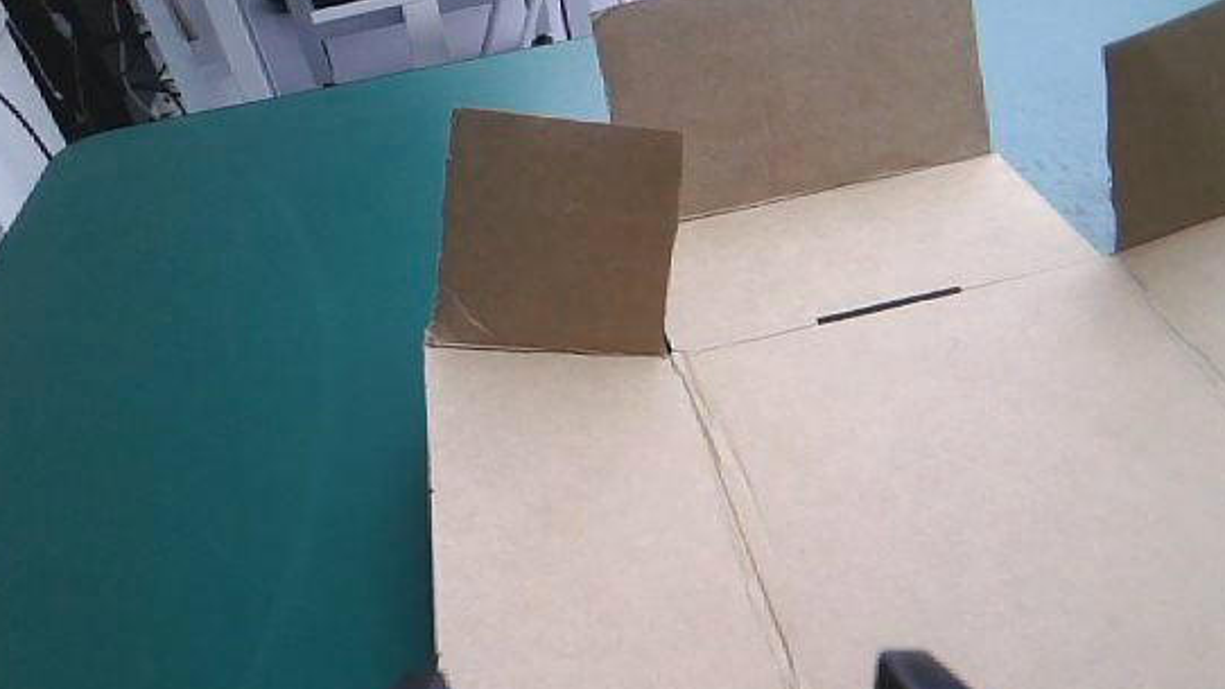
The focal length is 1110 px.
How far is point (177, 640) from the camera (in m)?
0.375
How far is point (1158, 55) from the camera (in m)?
0.427
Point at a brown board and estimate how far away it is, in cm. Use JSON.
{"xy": [561, 211], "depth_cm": 41.3}
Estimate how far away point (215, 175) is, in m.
0.649
